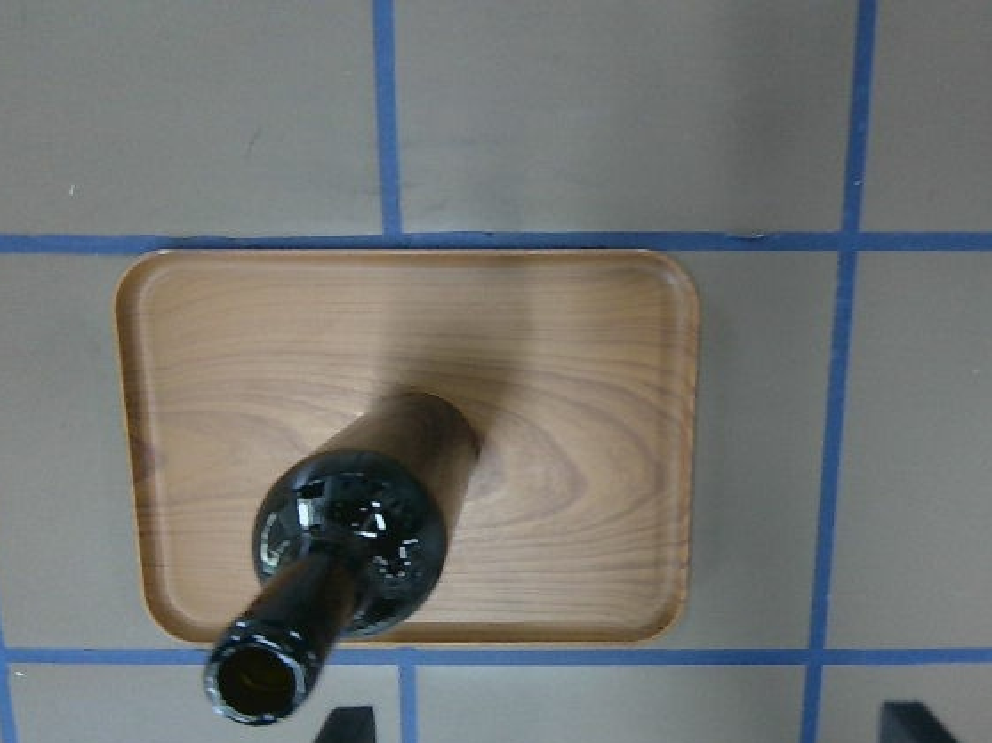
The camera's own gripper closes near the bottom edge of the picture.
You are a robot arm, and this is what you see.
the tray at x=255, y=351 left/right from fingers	Left: 0.181 metres.
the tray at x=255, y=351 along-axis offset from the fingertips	0.306 metres.
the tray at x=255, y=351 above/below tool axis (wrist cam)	Up: 0.069 metres.
